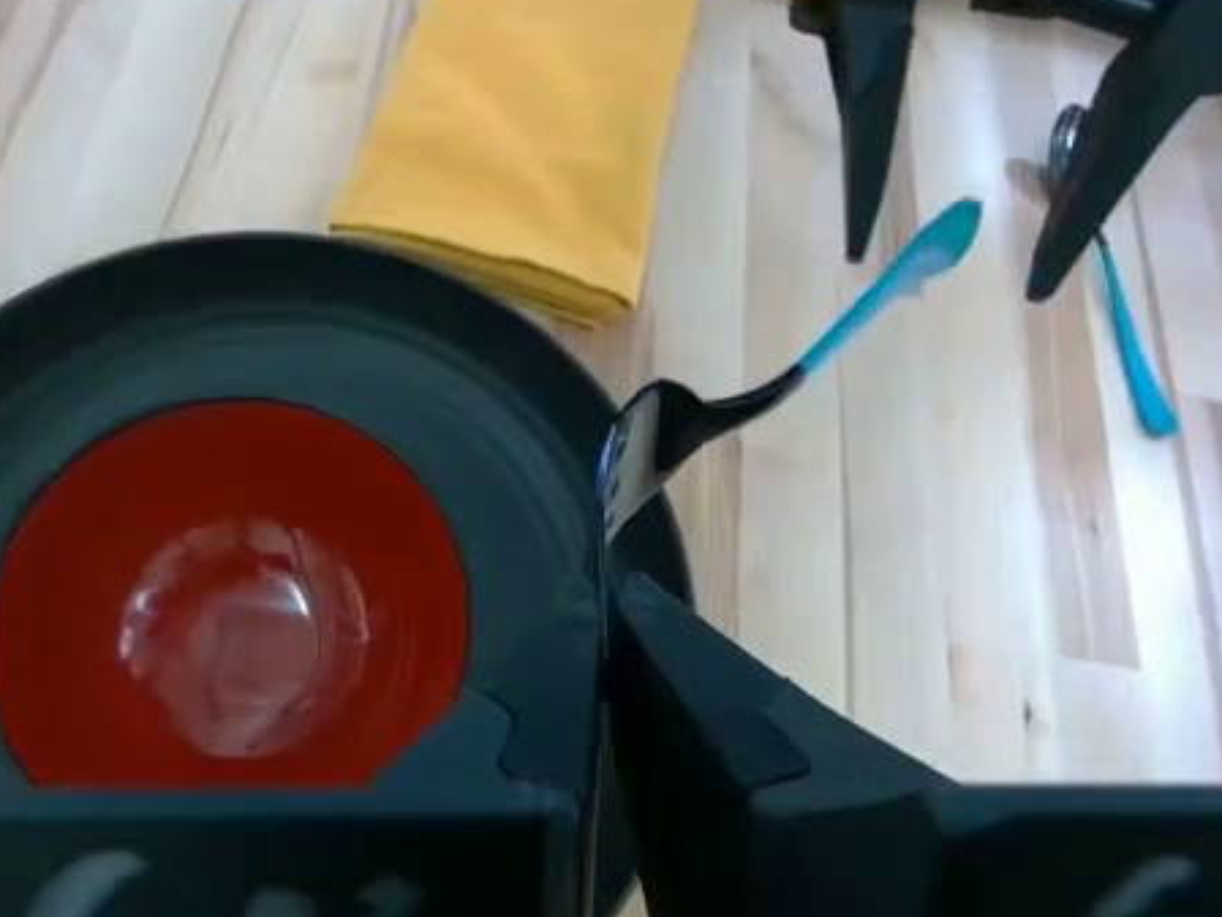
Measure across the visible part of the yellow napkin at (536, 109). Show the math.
Actual size ≈ 11.5 cm
Edge pixels: (396, 54), (660, 158)
Size in the image = √((660 − 396)² + (158 − 54)²) = 284 px
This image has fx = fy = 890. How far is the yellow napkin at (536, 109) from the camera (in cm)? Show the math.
Depth = focal length × actual size ÷ size in the image = 890 × 11.5 ÷ 284 = 36.0 cm
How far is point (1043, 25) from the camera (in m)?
0.485
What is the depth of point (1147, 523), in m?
0.378
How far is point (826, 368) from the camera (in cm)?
36.7
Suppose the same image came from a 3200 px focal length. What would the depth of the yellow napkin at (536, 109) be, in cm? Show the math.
Depth = focal length × actual size ÷ size in the image = 3200 × 11.5 ÷ 284 = 129.6 cm
